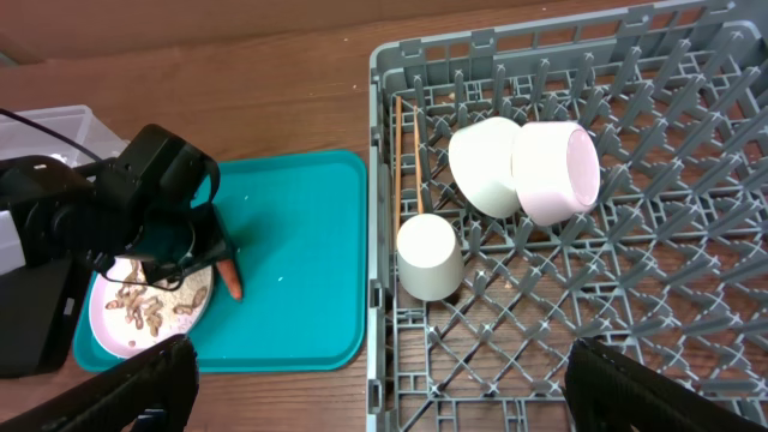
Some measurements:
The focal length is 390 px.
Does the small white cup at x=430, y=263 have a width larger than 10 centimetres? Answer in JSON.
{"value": false}
